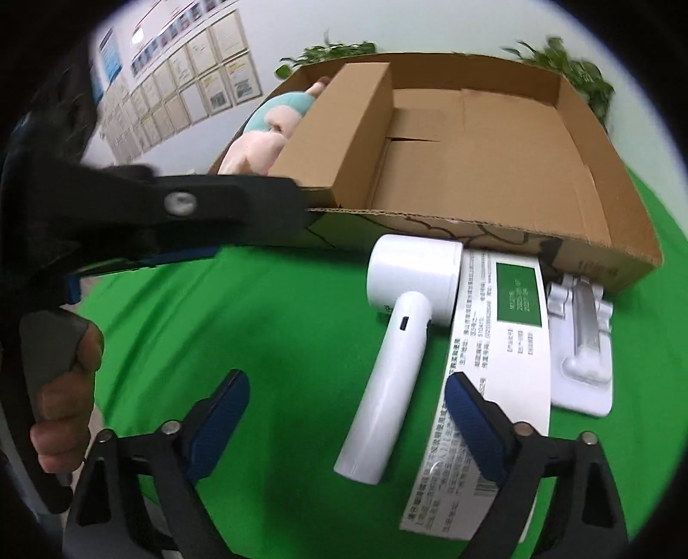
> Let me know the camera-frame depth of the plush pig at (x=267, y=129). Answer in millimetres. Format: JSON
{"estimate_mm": 267}
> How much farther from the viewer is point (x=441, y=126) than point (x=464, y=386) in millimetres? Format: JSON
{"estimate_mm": 192}
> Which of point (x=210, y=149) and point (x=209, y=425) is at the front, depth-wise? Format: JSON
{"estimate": "point (x=209, y=425)"}
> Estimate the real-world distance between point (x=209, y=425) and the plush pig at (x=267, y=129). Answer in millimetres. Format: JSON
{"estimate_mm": 321}
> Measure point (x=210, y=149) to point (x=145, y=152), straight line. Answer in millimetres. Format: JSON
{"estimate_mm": 1020}
